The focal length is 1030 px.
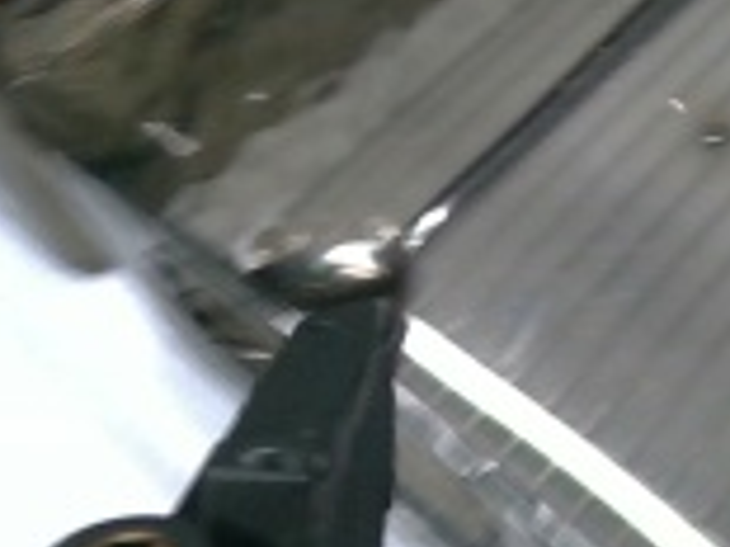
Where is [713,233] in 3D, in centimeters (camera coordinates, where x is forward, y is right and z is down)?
(24.0, 8.5, -1.0)

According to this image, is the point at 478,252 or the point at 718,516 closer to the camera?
the point at 718,516

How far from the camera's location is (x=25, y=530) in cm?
23.4

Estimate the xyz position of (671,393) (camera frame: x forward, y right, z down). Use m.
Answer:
(0.219, 0.068, 0.026)

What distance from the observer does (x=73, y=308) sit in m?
0.267

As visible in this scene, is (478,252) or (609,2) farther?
(609,2)

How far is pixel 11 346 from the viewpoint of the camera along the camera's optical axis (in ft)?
0.869

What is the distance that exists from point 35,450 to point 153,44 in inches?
3.80

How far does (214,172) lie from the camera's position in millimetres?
281

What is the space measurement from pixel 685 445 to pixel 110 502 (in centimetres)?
12.6

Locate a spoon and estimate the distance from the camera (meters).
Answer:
[539, 110], 0.275 meters

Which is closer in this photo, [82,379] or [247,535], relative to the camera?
[247,535]

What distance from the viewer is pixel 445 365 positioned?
0.772 feet

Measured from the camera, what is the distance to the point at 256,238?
267 mm

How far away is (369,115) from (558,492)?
12.2 centimetres

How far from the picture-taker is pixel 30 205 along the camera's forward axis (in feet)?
0.828

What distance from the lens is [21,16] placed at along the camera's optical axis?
8.46 inches

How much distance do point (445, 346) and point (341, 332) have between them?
0.145 metres
